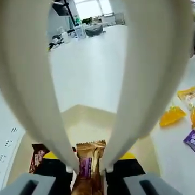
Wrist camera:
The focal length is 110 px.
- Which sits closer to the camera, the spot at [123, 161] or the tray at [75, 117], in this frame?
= spot at [123, 161]
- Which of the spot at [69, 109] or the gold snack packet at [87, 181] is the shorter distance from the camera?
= gold snack packet at [87, 181]
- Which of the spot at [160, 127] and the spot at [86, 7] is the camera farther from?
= spot at [86, 7]
